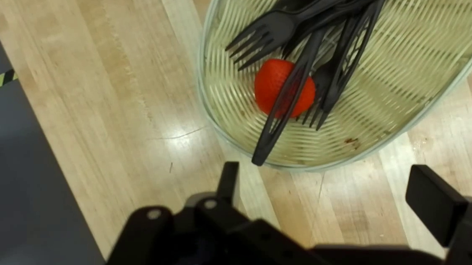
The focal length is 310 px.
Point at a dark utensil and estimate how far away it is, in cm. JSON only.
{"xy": [295, 82], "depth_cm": 20.8}
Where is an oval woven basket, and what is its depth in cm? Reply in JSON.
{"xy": [438, 28], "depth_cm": 21.4}
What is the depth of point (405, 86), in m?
0.22
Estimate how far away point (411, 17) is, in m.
0.23
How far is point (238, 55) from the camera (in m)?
0.23
